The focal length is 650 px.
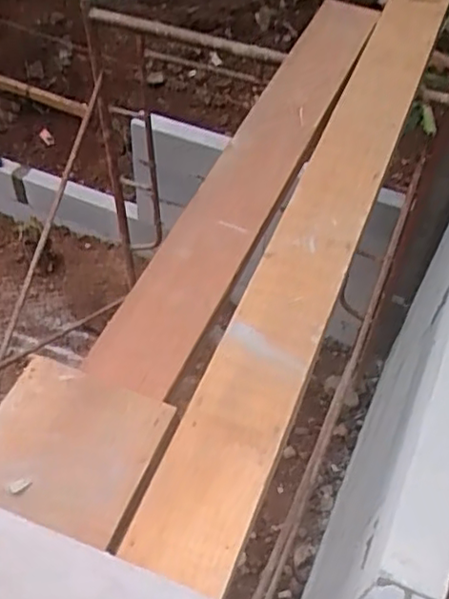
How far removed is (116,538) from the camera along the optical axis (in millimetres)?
1074

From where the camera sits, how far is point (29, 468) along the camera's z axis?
1150 mm

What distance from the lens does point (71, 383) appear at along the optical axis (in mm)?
1261

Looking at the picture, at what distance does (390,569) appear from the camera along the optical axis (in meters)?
1.011

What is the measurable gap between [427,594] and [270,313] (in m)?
0.621

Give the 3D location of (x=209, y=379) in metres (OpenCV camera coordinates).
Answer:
(-0.030, 0.157, 1.277)

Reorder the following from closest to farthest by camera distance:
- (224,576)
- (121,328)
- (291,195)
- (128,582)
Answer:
1. (128,582)
2. (224,576)
3. (121,328)
4. (291,195)

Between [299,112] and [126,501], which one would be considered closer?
[126,501]

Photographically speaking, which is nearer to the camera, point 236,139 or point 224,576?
point 224,576

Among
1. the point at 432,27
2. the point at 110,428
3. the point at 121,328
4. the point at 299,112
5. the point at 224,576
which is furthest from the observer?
the point at 432,27

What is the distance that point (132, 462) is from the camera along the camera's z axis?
1166 mm

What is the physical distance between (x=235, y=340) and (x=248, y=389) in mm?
129

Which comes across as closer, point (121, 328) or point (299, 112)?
point (121, 328)

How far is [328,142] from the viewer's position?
1.811 meters

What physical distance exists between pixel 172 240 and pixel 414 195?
1281 mm

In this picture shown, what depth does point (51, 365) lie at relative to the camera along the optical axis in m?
1.285

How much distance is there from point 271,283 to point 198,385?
0.310 meters

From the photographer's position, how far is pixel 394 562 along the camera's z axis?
1024 mm

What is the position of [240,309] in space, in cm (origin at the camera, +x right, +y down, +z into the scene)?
(3.4, 2.3, 139.1)

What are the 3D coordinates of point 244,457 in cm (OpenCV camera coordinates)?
(3.6, 28.5, 116.4)

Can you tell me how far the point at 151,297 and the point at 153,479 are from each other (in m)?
0.445

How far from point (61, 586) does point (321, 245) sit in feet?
3.176

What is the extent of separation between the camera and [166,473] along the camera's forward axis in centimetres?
115.5
